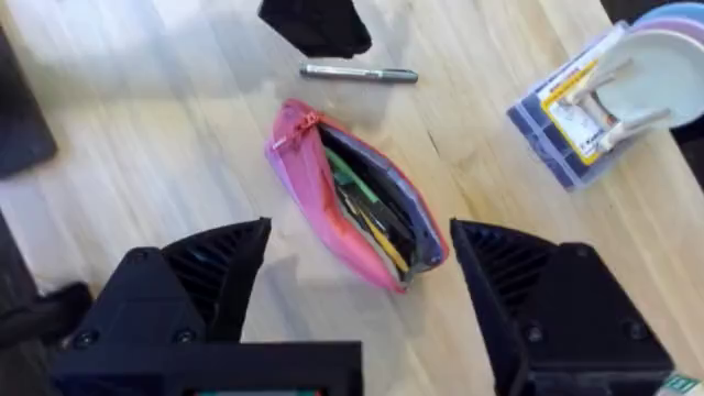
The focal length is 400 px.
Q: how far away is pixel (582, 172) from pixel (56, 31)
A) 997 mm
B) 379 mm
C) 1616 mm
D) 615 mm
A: D)
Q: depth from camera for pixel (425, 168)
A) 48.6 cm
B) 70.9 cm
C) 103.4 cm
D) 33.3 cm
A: A)
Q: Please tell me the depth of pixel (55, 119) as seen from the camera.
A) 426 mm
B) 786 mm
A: A)
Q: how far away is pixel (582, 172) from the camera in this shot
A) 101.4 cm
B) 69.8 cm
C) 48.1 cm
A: C)
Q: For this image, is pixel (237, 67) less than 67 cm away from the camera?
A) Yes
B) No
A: A)
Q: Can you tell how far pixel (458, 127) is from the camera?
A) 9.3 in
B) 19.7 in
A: B)
